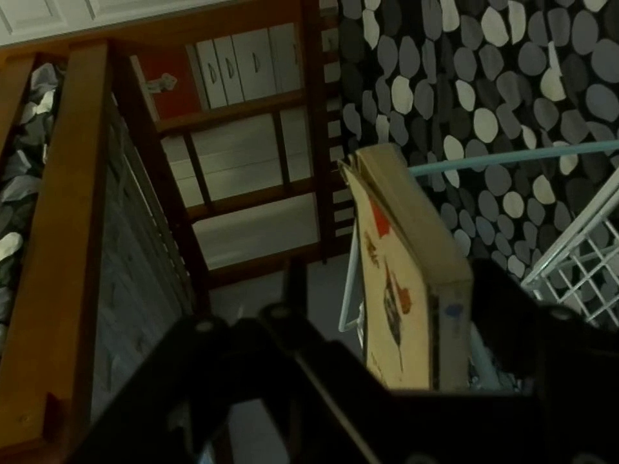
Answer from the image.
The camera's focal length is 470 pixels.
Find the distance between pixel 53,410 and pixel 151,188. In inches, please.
~44.5 in.

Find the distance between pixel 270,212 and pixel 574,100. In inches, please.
~56.9 in.

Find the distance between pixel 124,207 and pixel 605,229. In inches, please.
~37.1 in.

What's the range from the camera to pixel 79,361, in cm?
~54.3 cm.

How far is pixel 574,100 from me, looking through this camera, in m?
~0.561 m.

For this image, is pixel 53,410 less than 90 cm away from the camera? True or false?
True.

